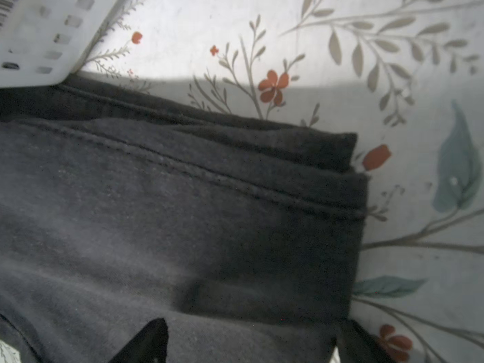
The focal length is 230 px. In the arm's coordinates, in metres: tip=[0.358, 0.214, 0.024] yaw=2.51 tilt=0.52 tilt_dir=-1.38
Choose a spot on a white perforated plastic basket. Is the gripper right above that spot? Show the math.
White perforated plastic basket: at (6, 43)
Spot straight below the gripper: (269, 316)
Error right in the picture ≈ -0.110 m
Error up in the picture ≈ 0.113 m
Picture right, in the arm's axes = (cos(yaw), sin(yaw)) = (cos(2.51), sin(2.51)) = (-0.807, 0.590)
Picture up, in the arm's axes = (-sin(yaw), cos(yaw)) = (-0.590, -0.807)
Move = error right × picture right + error up × picture up = -0.110 × (-0.807, 0.590) + 0.113 × (-0.590, -0.807) = (0.022, -0.156) m
Goal = tip + move = (0.358, 0.214) + (0.022, -0.156) = (0.380, 0.058) m
Length of the move = √(0.022² + (-0.156)²) = 0.158 m
Lined up (within 0.02 m)? 0.158 ≥ 0.02, so no
